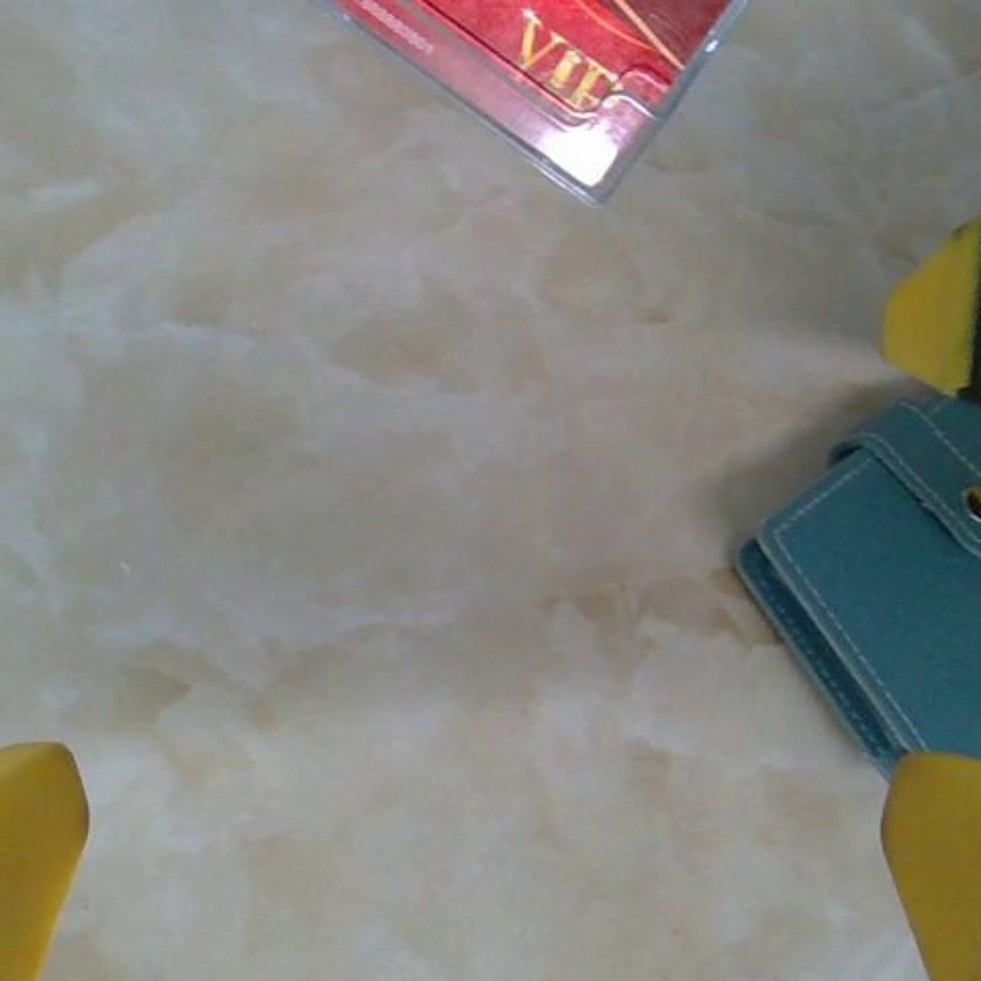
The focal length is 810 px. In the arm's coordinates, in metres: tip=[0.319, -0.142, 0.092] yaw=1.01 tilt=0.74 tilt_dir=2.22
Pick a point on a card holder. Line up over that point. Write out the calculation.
Card holder: pixel (951, 581)
Spot straight below the gripper: (367, 743)
Gap right in the image ≈ 0.131 m
Gap up in the image ≈ 0.035 m
Image right, in the arm's axes = (cos(yaw), sin(yaw)) = (cos(1.01), sin(1.01)) = (0.532, 0.847)
Image up, in the arm's axes = (-sin(yaw), cos(yaw)) = (-0.847, 0.532)
Move = gap right × image right + gap up × image up = 0.131 × (0.532, 0.847) + 0.035 × (-0.847, 0.532) = (0.040, 0.130) m
Target = tip + move = (0.319, -0.142) + (0.040, 0.130) = (0.359, -0.012) m
Distance to move = √(0.040² + 0.130²) = 0.136 m
Lined up before the move (within 0.02 m)? 0.136 ≥ 0.02, so no
